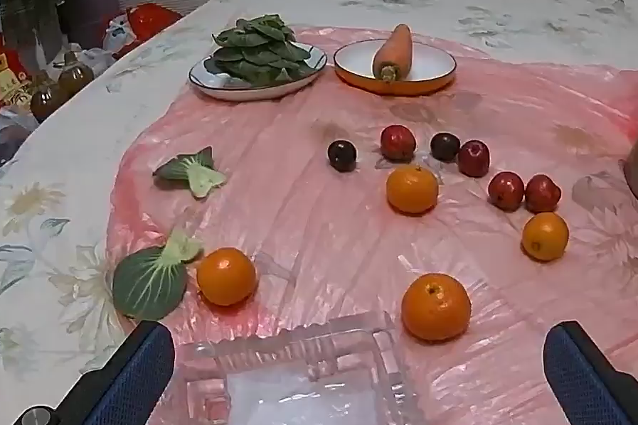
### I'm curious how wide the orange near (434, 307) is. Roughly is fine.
approximately 4 cm

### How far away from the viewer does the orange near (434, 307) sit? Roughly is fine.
approximately 26 cm

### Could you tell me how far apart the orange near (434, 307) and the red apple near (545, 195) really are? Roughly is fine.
approximately 16 cm

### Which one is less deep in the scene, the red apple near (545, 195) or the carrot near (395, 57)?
the red apple

